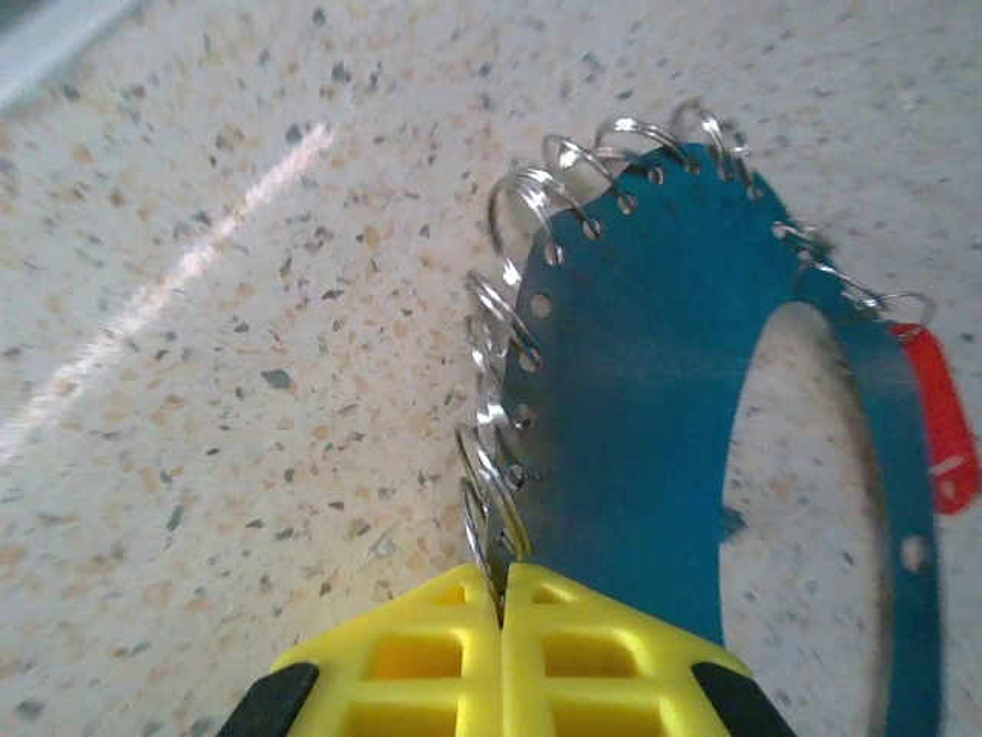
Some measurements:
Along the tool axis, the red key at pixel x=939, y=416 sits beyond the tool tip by 6.2 centimeters.
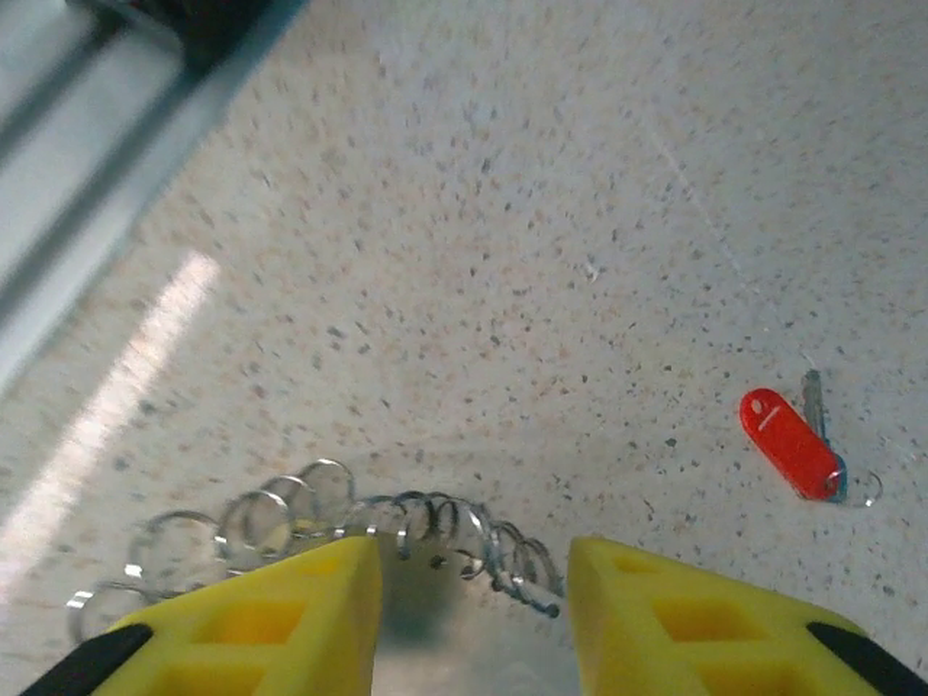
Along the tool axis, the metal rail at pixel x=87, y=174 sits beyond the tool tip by 11.1 centimeters.
